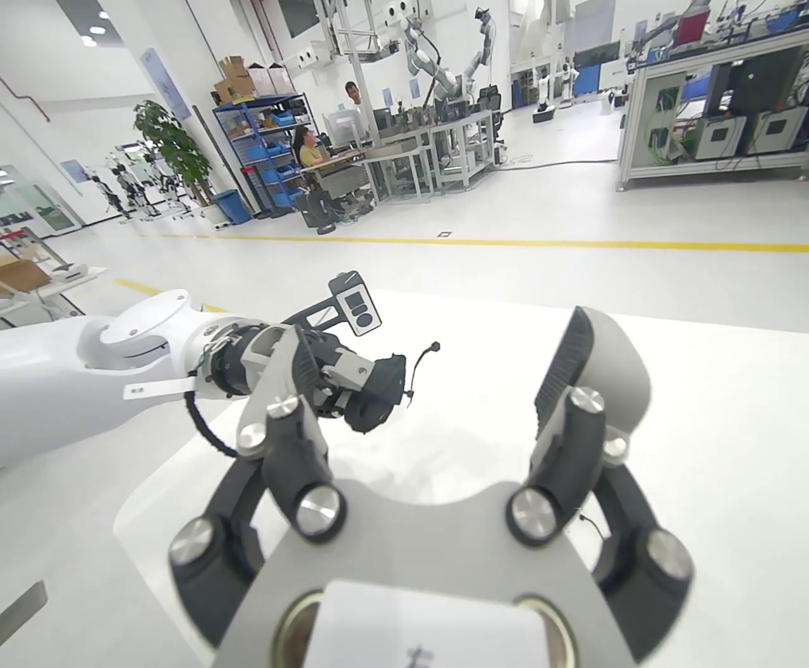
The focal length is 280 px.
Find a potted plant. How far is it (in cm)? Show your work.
Location: (155, 124)
Opposite edges: (166, 161), (193, 139)
Size in pixels = √((193 - 166)² + (161 - 139)²) = 35 px
Physical size ≈ 53.1 cm
Distance = focal length × physical size / size in pixels = 280 × 53.1 / 35 = 424.8 cm
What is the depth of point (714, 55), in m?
2.130
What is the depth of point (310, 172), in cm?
386.8
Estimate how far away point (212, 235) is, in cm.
473.2
